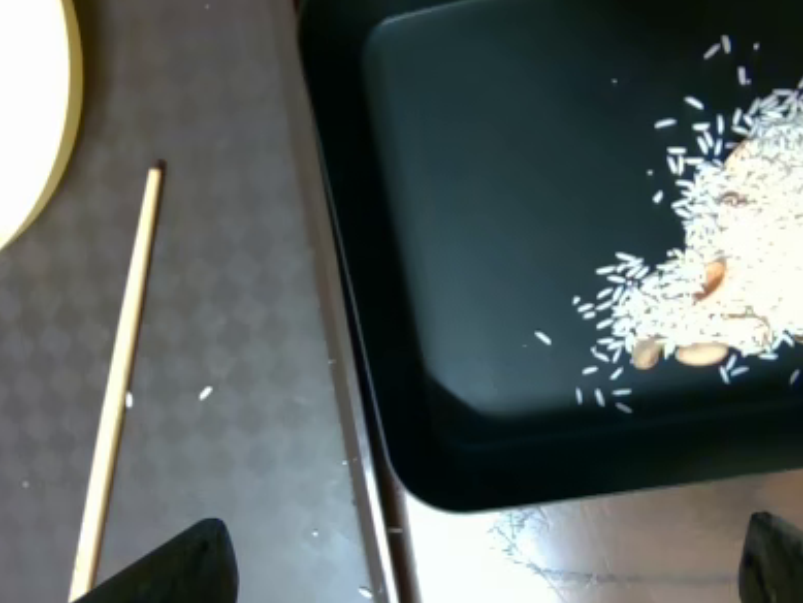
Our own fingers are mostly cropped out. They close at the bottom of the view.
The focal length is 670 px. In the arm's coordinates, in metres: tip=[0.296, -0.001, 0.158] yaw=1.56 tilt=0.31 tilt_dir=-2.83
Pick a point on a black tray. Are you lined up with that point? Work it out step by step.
Black tray: at (502, 71)
Spot straight below the gripper: (520, 361)
Gap right in the picture ≈ -0.008 m
Gap up in the picture ≈ 0.107 m
Picture right, in the arm's axes = (cos(yaw), sin(yaw)) = (cos(1.56), sin(1.56)) = (0.011, 1.000)
Picture up, in the arm's axes = (-sin(yaw), cos(yaw)) = (-1.000, 0.011)
Move = gap right × picture right + gap up × picture up = -0.008 × (0.011, 1.000) + 0.107 × (-1.000, 0.011) = (-0.107, -0.007) m
Target = tip + move = (0.296, -0.001) + (-0.107, -0.007) = (0.189, -0.008) m
Distance to move = √((-0.107)² + (-0.007)²) = 0.107 m
Lined up (within 0.02 m)? 0.107 ≥ 0.02, so no
